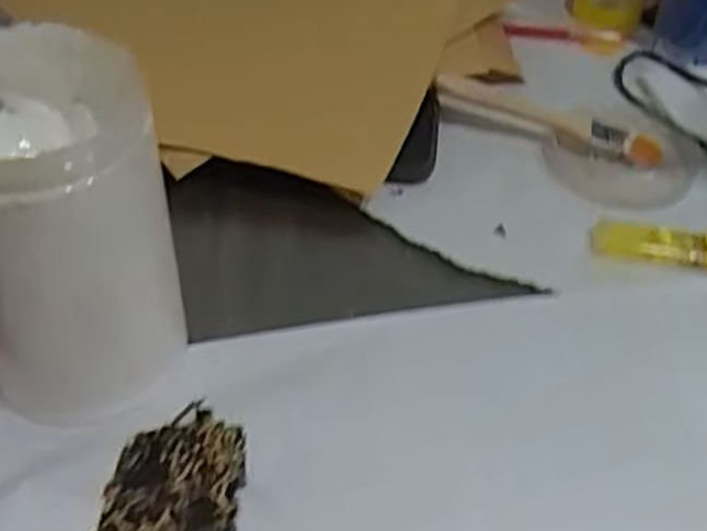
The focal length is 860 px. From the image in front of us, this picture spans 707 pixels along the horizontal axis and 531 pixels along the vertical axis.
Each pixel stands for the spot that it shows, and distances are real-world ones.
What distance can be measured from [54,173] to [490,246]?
0.25 m

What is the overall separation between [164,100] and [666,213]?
0.71 m

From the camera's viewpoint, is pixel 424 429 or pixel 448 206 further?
pixel 448 206

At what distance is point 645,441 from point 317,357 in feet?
0.47

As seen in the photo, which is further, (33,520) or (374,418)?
(374,418)

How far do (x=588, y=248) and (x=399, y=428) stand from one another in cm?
15.9

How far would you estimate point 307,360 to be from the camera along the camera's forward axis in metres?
0.39

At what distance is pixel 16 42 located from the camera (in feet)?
1.04

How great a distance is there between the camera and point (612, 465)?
1.134 ft

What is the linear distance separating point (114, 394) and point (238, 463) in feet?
0.24

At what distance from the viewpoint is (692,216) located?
1.543ft

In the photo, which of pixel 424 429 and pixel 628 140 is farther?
pixel 628 140

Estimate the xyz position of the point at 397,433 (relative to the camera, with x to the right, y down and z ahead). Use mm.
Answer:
(18, 70, 357)

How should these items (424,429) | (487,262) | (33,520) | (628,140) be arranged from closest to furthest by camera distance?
(33,520)
(424,429)
(487,262)
(628,140)

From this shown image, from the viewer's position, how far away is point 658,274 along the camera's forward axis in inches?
17.24

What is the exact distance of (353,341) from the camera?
0.39 m

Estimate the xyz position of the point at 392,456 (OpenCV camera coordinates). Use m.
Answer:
(0.016, 0.078, 0.352)

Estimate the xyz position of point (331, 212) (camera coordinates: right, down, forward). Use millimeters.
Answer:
(-12, -29, 469)

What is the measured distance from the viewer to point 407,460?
0.35 m

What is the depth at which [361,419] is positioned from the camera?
364 millimetres

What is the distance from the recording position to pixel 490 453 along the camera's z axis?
0.35 meters

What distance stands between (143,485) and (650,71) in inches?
16.48

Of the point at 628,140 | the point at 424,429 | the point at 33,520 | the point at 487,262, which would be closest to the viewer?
the point at 33,520
